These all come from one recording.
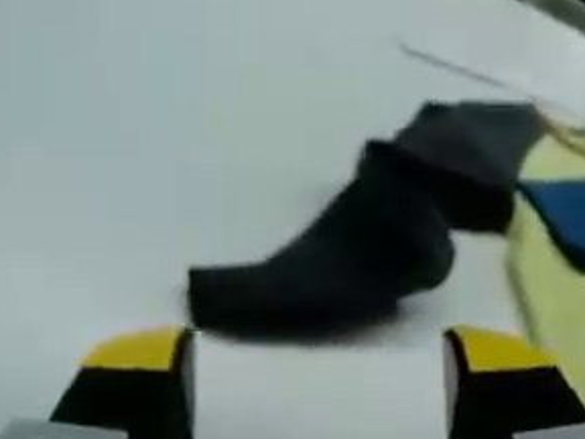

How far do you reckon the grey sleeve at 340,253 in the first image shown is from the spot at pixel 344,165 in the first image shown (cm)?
~8.5 cm
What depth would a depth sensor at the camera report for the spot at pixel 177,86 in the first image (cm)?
~26.1 cm
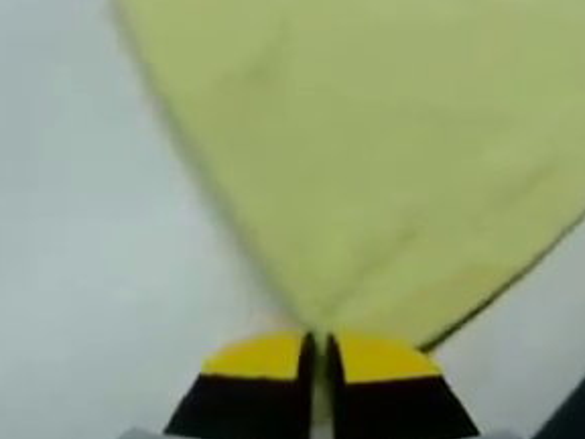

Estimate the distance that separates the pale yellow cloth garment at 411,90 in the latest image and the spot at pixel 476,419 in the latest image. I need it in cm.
~13.8 cm
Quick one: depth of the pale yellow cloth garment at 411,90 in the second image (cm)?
~18.0 cm
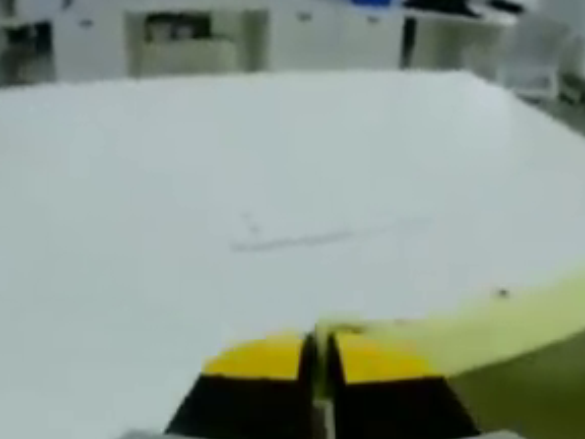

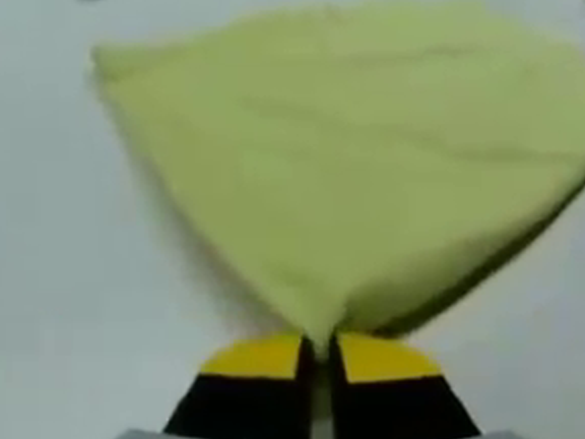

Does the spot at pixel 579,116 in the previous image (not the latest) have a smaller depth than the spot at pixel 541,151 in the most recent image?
No
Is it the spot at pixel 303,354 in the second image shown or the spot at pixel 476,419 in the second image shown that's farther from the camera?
The spot at pixel 476,419 in the second image shown
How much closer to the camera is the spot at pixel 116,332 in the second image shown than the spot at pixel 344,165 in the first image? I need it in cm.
12.3 cm
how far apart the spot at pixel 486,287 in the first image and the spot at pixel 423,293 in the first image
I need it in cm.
~4.3 cm
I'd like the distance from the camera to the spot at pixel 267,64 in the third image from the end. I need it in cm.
~17.9 cm
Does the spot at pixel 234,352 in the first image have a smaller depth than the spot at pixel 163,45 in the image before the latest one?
Yes
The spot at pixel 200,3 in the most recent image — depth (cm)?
~30.8 cm
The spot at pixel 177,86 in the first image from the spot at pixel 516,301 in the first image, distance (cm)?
~24.4 cm
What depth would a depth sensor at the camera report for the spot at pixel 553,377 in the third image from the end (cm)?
~13.6 cm
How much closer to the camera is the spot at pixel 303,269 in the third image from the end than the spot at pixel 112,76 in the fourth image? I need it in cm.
7.8 cm
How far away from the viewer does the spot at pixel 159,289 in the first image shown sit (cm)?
~17.0 cm
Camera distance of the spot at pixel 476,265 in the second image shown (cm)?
~14.8 cm
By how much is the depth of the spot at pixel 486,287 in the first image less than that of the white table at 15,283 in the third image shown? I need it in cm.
14.6 cm
